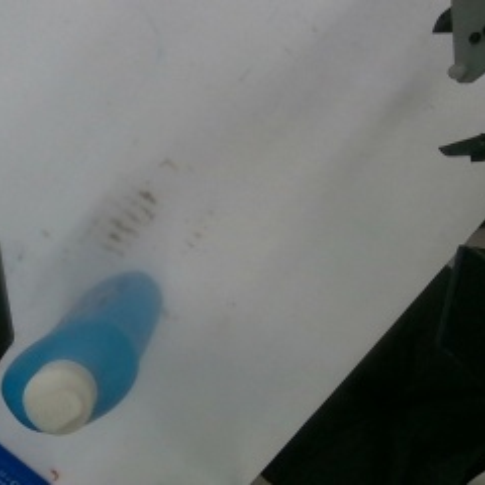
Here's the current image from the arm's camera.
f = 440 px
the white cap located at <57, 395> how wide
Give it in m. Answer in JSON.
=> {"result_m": 0.033}
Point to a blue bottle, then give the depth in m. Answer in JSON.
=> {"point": [89, 350], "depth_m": 0.219}
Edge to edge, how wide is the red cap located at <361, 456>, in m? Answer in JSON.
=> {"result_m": null}
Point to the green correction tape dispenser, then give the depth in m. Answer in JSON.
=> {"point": null, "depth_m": null}
